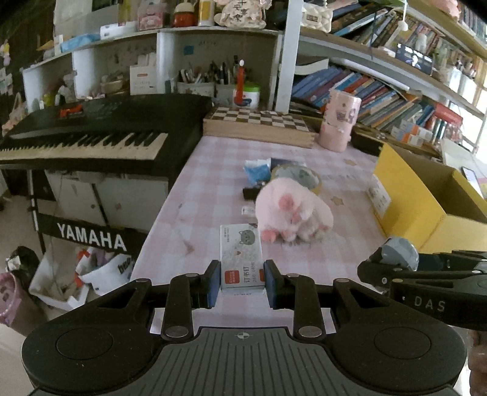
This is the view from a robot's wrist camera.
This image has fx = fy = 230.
### Does moving the staple box at (242, 259) to where the pink plush is mean moving it farther from the camera or closer to the camera?
farther

### Given a maximum jaw aperture of 4 centimetres, is the pink plush too wide to be grasped between the jaws? Return a boolean.
True

